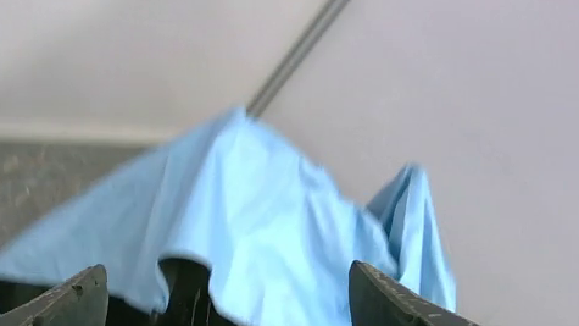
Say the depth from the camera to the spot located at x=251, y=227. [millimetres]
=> 285 millimetres
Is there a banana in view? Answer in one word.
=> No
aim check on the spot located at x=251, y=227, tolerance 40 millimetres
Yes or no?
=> no
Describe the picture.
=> A light blue cloth is draped in front of pale grey surfaces, with dark gripper fingers at the bottom edge.
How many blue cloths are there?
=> Just one
